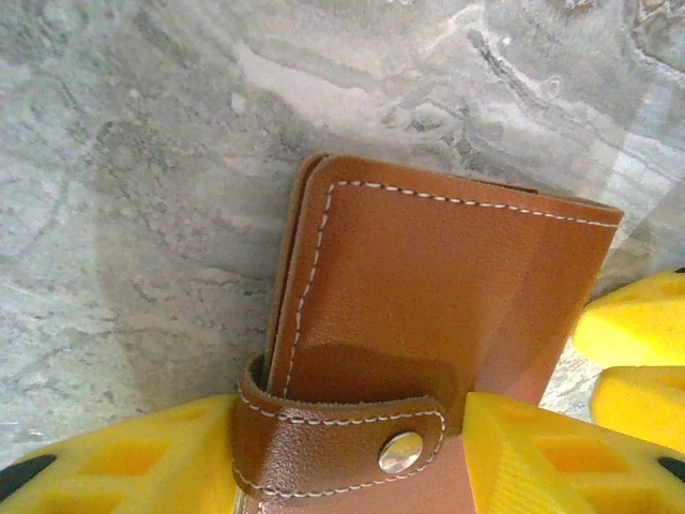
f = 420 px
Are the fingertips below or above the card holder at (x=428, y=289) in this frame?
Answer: In the frame, the fingertips are below the card holder at (x=428, y=289).
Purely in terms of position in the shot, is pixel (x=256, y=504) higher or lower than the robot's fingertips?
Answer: Pixel (x=256, y=504) is lower in the shot.
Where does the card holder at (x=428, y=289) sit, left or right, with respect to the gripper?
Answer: Hmm, right.
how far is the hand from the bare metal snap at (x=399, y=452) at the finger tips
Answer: The gap is 0.6 in.
